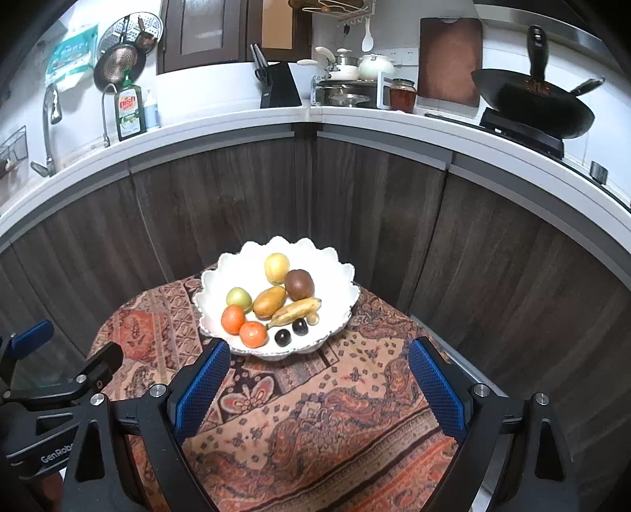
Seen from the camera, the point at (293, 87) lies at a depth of 82 centimeters.
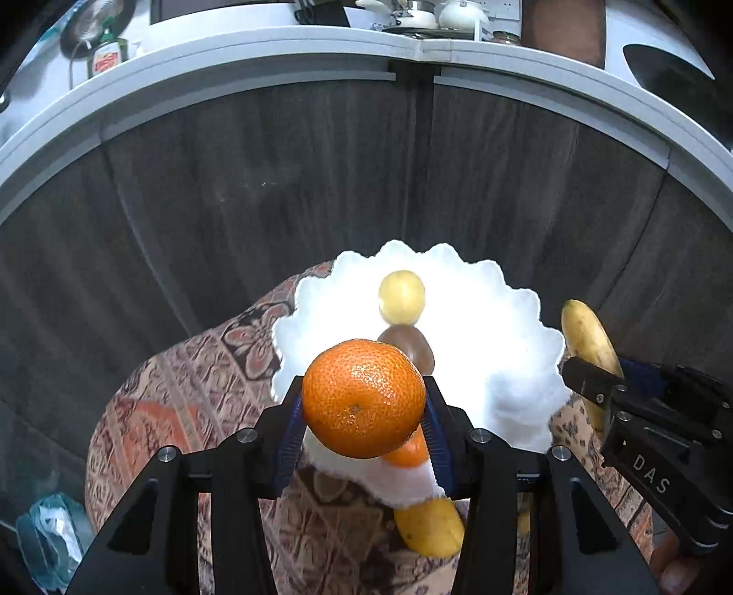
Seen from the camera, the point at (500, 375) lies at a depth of 28 centimeters.
